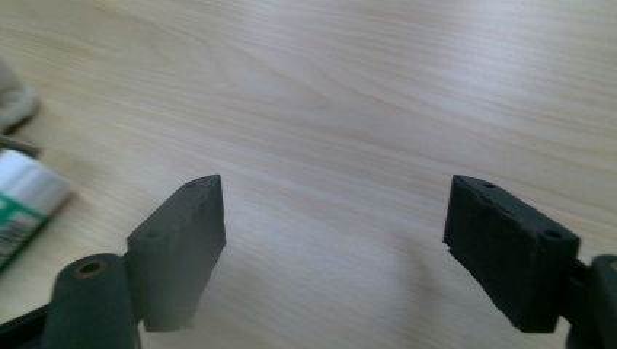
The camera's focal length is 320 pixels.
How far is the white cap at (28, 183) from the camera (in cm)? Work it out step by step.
True size ~ 1.5 cm
Opposite edges: (19, 201), (40, 163)
Size in pixels = sqrt((40 - 19)**2 + (201 - 163)**2) = 43 px
Depth = focal length * true size / size in pixels = 320 * 1.5 / 43 = 11.2 cm
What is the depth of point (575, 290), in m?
0.063
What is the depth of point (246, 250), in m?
0.121
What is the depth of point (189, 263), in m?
0.074
